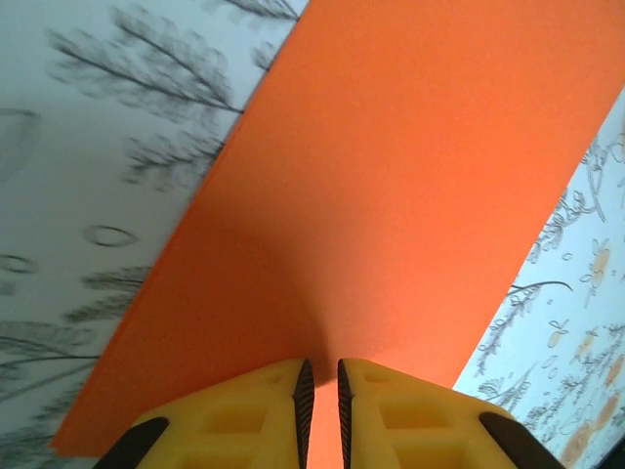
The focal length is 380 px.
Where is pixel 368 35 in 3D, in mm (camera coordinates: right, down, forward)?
(11, -40, 76)

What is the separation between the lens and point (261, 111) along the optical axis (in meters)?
0.07

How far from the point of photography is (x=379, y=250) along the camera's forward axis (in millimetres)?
94

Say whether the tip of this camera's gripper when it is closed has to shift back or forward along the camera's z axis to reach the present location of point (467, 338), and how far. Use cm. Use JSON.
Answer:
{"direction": "forward", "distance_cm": 3.4}

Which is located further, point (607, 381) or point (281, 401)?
point (607, 381)

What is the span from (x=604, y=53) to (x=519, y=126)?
0.05m

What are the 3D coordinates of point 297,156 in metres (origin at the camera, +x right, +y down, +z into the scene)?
(-0.004, -0.015, 0.075)

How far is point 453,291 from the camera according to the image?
0.12 meters

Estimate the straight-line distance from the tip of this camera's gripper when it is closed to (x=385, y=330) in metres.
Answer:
0.02

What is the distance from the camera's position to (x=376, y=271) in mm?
95

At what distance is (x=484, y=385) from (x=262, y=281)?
0.11 meters

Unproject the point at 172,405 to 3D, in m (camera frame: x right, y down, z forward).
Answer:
(-0.026, 0.031, 0.068)

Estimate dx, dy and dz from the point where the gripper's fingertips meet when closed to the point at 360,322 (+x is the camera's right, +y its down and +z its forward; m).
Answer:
(0.010, -0.012, 0.004)

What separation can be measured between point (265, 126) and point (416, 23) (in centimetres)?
4.2

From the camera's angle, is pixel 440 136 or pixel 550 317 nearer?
pixel 440 136

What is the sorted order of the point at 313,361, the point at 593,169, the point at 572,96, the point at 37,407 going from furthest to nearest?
the point at 593,169 → the point at 572,96 → the point at 313,361 → the point at 37,407

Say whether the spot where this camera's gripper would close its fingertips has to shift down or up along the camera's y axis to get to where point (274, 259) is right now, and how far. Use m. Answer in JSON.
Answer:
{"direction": "up", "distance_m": 0.029}

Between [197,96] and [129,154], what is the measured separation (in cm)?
1.5

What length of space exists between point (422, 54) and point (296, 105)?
0.03 meters

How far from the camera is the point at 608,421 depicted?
258 millimetres

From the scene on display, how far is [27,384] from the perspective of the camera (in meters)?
0.06

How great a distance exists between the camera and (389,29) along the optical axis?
0.08 meters

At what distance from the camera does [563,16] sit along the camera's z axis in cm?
10.8

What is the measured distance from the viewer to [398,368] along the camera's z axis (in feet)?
0.37

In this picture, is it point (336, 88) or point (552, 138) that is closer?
point (336, 88)

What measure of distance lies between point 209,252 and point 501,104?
8.7 centimetres

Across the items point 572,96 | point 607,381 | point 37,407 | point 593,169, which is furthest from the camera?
point 607,381
